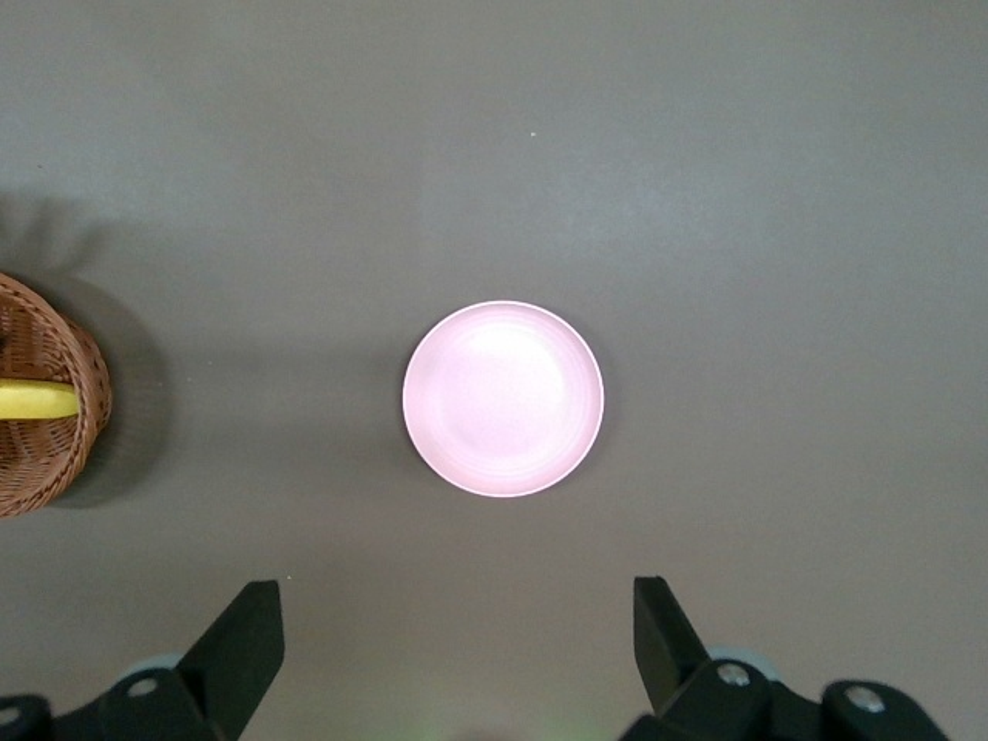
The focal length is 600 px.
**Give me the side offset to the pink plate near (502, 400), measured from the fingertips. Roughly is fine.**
right: 2 centimetres

